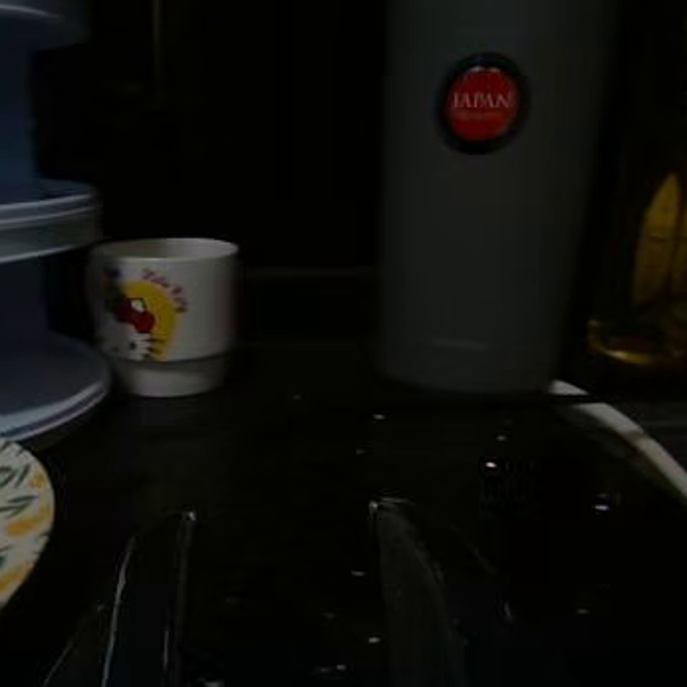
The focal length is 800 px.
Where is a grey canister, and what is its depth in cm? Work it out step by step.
Location: (495, 28)
Endpoints: (384, 165), (588, 172)
Size in the image = √((588 − 384)² + (172 − 165)²) = 204 px
Physical size ≈ 10.6 cm
Depth = focal length × physical size ÷ size in the image = 800 × 10.6 ÷ 204 = 41.6 cm
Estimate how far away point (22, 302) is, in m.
0.517
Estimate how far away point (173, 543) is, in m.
0.094
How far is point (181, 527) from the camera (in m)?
0.099
